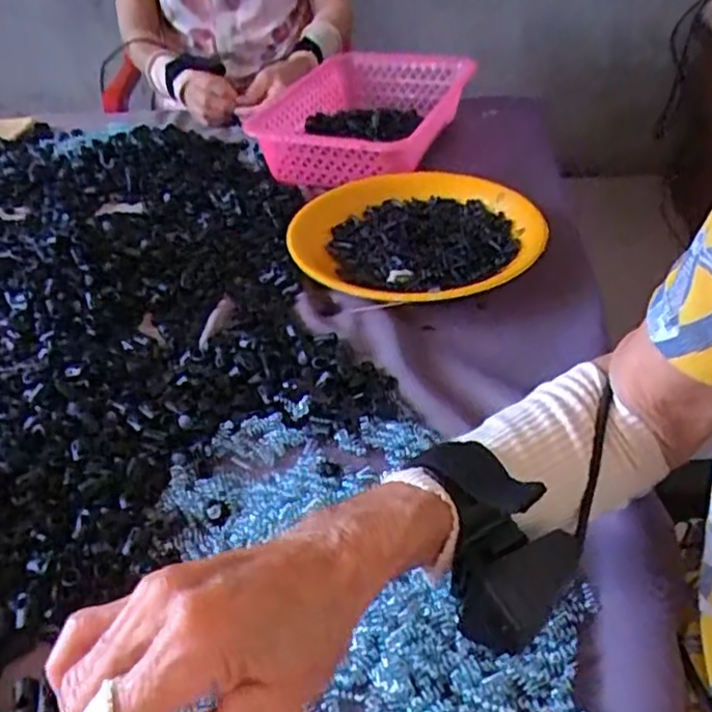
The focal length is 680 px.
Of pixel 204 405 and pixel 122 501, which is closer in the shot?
pixel 122 501

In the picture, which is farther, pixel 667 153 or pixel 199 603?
pixel 667 153

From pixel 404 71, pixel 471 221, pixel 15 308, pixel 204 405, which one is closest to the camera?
pixel 204 405

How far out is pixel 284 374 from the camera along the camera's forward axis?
544 mm

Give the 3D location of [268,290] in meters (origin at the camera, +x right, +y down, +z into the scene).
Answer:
(-0.083, -0.063, 0.647)

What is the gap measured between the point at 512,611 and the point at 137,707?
16.1 cm

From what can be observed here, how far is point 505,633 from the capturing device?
293 mm

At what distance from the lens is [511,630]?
29.4cm

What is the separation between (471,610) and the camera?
11.74 inches

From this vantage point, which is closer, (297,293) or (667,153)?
(297,293)

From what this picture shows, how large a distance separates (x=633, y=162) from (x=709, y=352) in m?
1.473

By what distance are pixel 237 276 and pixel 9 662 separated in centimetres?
38.6

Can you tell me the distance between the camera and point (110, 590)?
420 mm

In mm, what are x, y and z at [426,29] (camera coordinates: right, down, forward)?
(122, -569, 1189)

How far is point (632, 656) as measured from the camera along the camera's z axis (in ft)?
1.174

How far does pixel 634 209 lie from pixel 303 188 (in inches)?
44.50

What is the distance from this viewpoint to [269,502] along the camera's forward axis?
445 millimetres

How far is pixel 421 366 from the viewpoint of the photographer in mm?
558

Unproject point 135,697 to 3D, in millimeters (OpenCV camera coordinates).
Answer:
(-69, 106, 212)

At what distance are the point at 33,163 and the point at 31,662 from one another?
2.355ft

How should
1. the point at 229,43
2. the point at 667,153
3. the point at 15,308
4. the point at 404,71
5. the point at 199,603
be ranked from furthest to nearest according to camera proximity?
the point at 667,153, the point at 229,43, the point at 404,71, the point at 15,308, the point at 199,603

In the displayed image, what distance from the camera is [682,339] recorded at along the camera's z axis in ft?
1.028

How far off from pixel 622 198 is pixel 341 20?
2.814 feet
